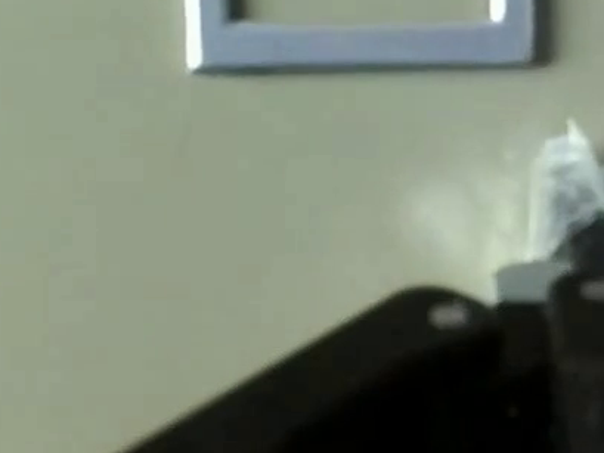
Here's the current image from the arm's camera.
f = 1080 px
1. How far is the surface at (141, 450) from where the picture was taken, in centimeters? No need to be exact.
Somewhere near 10 cm.
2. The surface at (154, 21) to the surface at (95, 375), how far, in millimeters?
approx 62 mm
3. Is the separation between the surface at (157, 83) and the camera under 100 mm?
No
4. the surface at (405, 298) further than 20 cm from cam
No
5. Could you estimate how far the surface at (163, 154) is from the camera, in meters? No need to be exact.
I'd estimate 0.19 m.
